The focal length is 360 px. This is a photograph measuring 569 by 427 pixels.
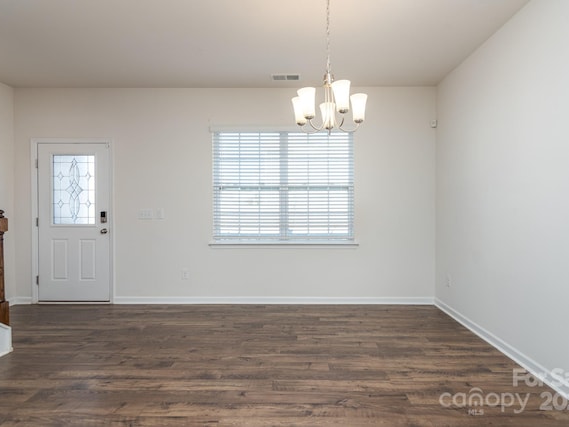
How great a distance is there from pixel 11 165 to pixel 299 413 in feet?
15.5

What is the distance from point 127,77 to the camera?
431 cm

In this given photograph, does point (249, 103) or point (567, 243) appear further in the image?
point (249, 103)

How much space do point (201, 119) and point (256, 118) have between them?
71cm

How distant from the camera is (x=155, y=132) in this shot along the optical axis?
4696mm

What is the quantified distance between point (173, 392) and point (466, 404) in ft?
6.21

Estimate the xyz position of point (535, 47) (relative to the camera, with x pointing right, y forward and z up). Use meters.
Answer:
(1.86, 2.62, 1.23)

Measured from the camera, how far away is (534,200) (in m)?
2.62

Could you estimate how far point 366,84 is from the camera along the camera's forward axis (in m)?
4.48

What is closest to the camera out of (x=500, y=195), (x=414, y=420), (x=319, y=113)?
(x=414, y=420)

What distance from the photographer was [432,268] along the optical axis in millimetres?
4566

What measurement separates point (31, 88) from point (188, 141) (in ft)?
6.94

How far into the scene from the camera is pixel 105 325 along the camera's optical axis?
152 inches

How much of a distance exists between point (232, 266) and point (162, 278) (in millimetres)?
912

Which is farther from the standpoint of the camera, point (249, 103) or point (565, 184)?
point (249, 103)

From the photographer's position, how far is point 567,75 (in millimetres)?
2297

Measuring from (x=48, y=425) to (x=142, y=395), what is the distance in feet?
1.68

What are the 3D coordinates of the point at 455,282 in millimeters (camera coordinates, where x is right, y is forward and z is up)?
(1906, 3972, -768)

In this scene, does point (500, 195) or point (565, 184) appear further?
point (500, 195)

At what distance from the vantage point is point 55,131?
4.73m

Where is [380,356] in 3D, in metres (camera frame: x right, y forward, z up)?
(0.80, 2.97, -1.18)

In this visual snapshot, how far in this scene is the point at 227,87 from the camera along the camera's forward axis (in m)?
4.60

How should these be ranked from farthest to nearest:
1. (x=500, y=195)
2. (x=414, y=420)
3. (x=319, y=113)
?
(x=319, y=113) > (x=500, y=195) > (x=414, y=420)
